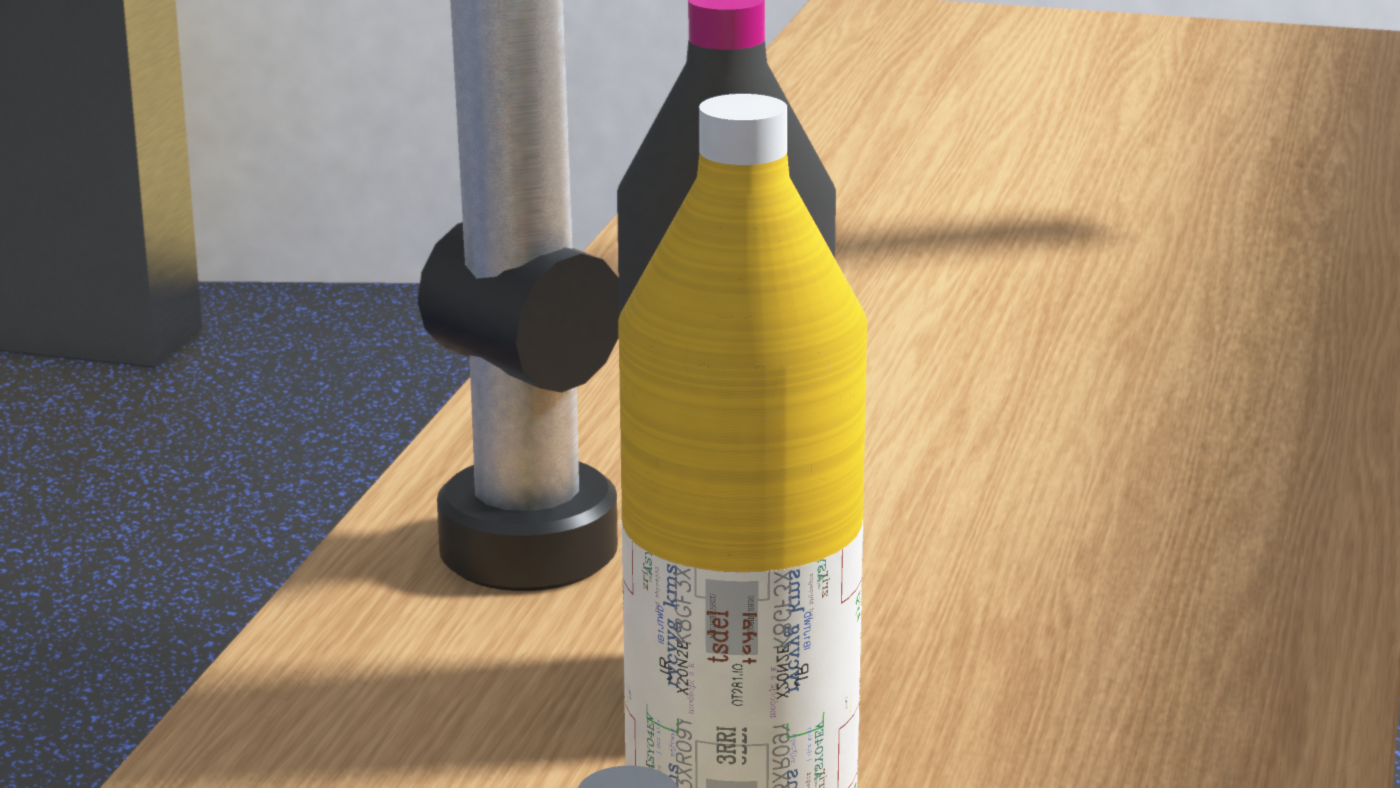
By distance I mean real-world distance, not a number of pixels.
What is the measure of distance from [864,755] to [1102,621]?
165 millimetres

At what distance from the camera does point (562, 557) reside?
1272 millimetres

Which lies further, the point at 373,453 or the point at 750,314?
the point at 373,453

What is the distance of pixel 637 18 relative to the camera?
13.398 ft

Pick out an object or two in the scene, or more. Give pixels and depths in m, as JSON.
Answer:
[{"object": "bottle", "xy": [743, 479], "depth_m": 0.940}]

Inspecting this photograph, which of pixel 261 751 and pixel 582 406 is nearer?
pixel 261 751

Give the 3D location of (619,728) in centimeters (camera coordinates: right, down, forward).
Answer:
(-3.4, 14.2, 116.2)

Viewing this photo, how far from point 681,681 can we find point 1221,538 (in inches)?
17.19

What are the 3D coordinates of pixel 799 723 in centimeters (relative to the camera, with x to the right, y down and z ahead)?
(3.6, 11.9, 98.4)

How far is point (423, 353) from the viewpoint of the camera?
3.996 meters

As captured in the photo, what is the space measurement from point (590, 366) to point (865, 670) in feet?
0.622

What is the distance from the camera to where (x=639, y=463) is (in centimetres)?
96.0

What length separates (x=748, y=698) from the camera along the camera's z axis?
974 millimetres

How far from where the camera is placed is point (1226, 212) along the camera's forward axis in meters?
1.765

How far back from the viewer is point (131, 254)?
3.882 m

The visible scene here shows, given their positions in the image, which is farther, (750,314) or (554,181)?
(554,181)

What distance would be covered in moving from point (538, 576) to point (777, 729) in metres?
0.311

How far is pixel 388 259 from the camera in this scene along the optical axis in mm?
4249
